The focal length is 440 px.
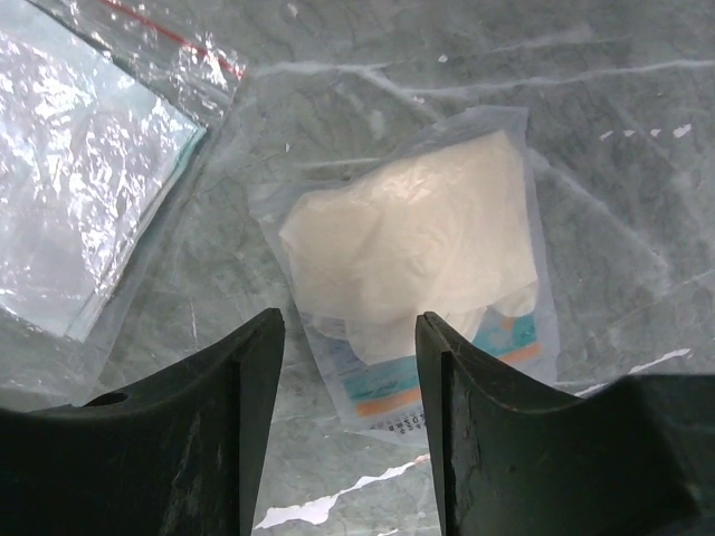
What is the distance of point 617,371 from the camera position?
198 millimetres

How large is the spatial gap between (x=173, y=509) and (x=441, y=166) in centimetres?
12.6

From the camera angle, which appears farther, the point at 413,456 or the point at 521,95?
the point at 413,456

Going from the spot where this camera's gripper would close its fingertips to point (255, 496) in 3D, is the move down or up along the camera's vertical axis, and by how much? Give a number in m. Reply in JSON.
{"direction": "down", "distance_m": 0.040}

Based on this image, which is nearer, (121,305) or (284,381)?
(121,305)

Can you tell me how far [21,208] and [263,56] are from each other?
0.293ft

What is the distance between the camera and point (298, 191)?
0.149 m

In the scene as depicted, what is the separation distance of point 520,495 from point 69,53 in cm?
15.5

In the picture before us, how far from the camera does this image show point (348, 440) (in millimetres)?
190

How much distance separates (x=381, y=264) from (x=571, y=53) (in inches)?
3.80

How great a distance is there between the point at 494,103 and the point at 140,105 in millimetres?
113

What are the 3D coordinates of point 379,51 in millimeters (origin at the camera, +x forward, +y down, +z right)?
(138, -67, 4)

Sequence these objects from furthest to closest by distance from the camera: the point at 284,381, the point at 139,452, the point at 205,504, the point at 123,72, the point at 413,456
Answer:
the point at 413,456 > the point at 284,381 > the point at 123,72 > the point at 205,504 > the point at 139,452

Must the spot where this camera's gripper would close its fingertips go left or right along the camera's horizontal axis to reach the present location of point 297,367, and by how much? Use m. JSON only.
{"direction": "left", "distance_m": 0.024}

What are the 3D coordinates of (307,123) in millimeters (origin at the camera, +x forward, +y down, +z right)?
(142, -46, -19)

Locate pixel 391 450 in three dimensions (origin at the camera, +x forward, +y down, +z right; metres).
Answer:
(0.196, 0.083, 0.011)

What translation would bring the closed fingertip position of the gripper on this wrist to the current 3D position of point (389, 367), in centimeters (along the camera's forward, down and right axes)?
(3.0, 2.5, 1.3)

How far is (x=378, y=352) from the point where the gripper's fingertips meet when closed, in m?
0.033

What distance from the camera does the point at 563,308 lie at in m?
0.182

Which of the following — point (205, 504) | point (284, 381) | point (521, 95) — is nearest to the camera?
point (205, 504)

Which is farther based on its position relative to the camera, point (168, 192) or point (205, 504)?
point (168, 192)

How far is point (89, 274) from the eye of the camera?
14.7 centimetres

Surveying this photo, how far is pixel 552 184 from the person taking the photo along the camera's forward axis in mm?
162

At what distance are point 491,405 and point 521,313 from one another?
12.1cm

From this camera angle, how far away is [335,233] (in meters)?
0.156

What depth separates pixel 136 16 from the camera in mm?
125

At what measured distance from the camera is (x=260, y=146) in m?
0.143
